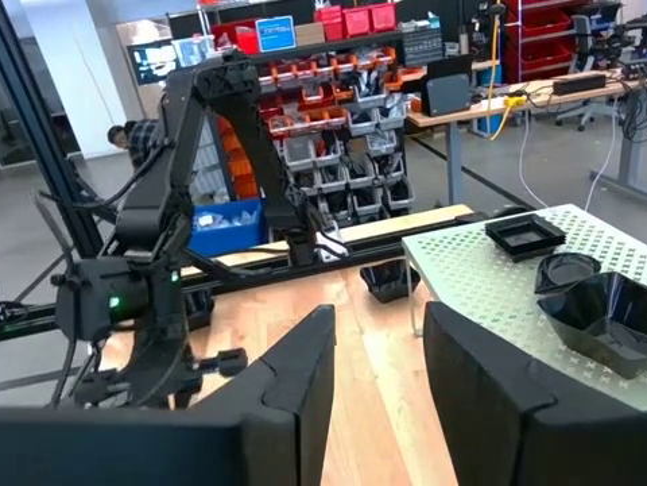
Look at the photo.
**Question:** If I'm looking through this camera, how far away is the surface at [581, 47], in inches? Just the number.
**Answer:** 137.7

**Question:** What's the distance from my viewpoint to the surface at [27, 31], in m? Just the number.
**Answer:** 4.578

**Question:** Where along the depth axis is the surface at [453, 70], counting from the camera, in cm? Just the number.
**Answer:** 219.1

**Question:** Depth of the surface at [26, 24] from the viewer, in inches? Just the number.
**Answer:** 178.1

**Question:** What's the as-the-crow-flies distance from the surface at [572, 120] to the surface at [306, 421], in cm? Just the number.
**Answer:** 501.5

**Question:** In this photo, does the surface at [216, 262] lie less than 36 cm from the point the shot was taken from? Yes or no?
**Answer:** no

